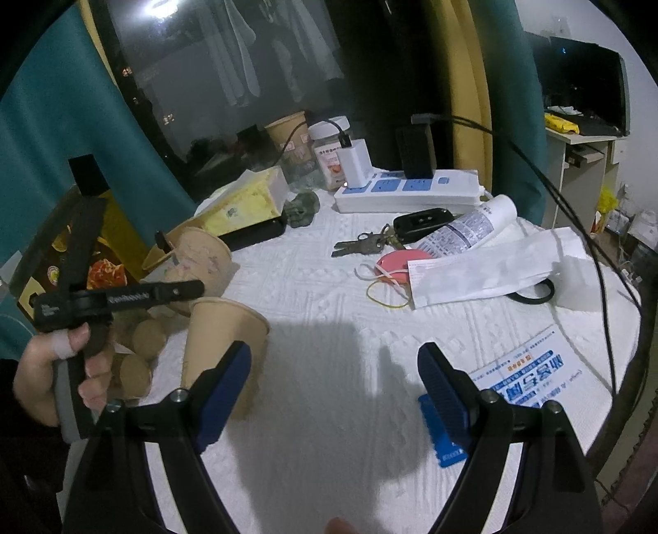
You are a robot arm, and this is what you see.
The camera depth at the white face mask at (493,266) is 0.181 m.
Looking through the camera, the power strip at (407,192) is about 0.280 m away.
The plain brown cup at (223,340) is at a depth of 0.165 m.
Relative to the camera, the surface at (436,116) sits at a depth of 0.241 m.
Along the camera's viewing axis, the surface at (417,70) is 0.565 m out.
